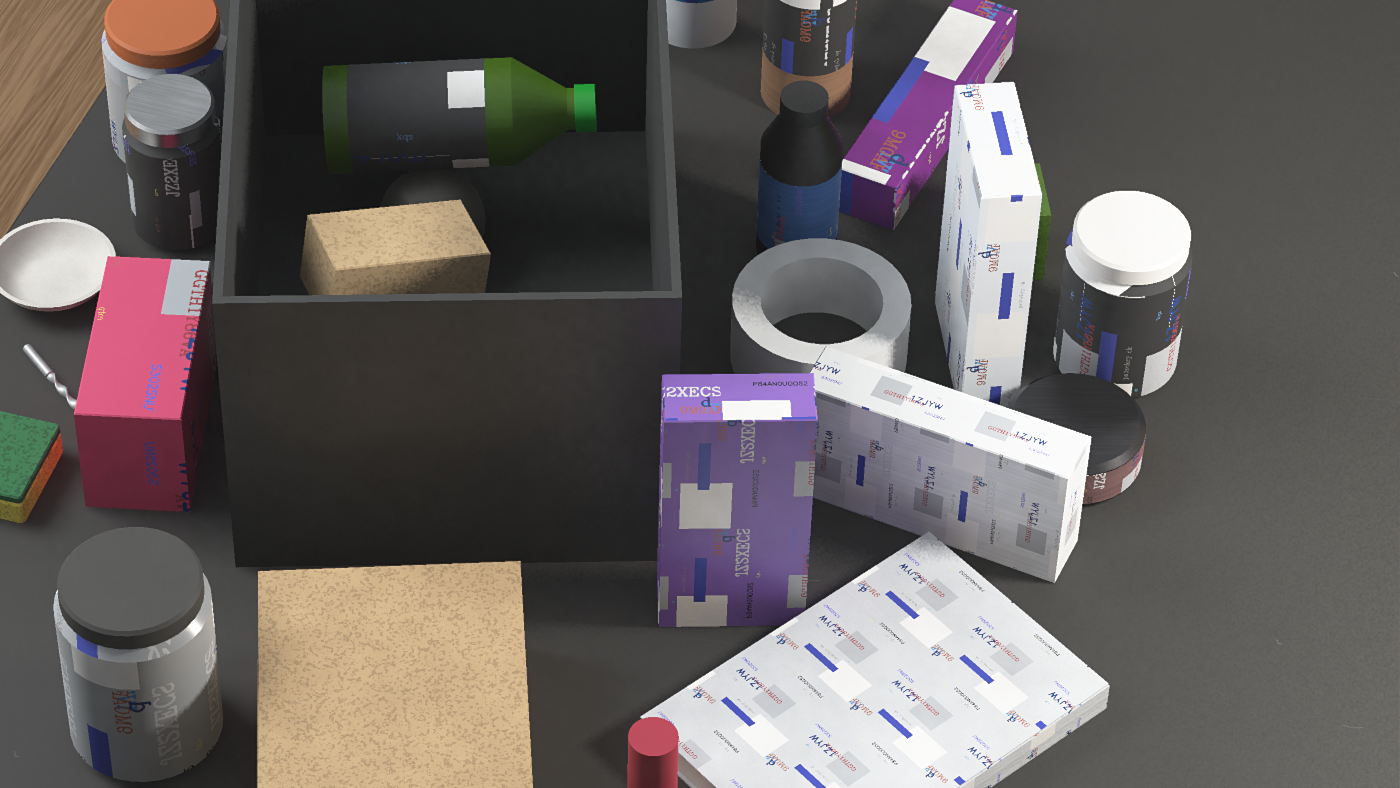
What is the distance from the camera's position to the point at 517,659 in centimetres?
226.5

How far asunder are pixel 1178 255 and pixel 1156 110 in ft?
0.92

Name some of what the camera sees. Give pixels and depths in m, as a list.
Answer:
- bowl (53, 264): 2.578 m
- box (735, 498): 2.307 m

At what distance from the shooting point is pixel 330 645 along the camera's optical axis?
2.27 metres

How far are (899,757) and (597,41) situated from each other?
569 mm

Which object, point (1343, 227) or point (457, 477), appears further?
point (1343, 227)

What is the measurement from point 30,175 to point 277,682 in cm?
175.8

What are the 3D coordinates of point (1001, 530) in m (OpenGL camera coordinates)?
(0.178, -0.081, -2.405)

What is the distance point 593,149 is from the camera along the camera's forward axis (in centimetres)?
266.6

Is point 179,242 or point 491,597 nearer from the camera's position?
point 491,597

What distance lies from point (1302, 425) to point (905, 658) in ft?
1.08

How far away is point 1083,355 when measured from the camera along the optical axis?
2.50m

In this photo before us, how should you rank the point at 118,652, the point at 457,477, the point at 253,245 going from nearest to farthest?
the point at 118,652, the point at 457,477, the point at 253,245

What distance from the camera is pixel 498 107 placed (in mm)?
2514

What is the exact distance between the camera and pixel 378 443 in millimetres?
2339

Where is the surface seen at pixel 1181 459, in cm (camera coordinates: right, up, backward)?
(29.4, -4.0, -248.9)

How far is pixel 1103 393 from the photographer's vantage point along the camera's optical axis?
247.8cm

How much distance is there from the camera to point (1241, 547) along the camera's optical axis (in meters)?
2.44
